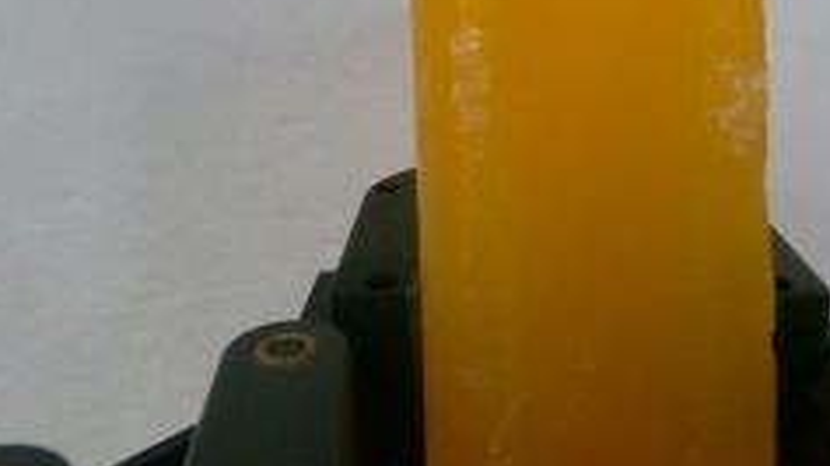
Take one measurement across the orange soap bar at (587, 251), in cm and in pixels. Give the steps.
Actual span ≈ 3.4 cm
Opposite edges: (420, 256), (767, 246)
Span in pixels = √((767 - 420)² + (256 - 246)²) = 347 px
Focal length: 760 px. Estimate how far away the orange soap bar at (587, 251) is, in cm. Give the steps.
Distance from the camera = focal length · actual span / span in pixels = 760 · 3.4 / 347 = 7.4 cm
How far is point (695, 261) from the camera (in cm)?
7.2
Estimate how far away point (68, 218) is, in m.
0.130
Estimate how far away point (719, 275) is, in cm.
7.3
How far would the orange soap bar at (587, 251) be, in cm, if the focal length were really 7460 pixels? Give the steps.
Distance from the camera = focal length · actual span / span in pixels = 7460 · 3.4 / 347 = 73.1 cm
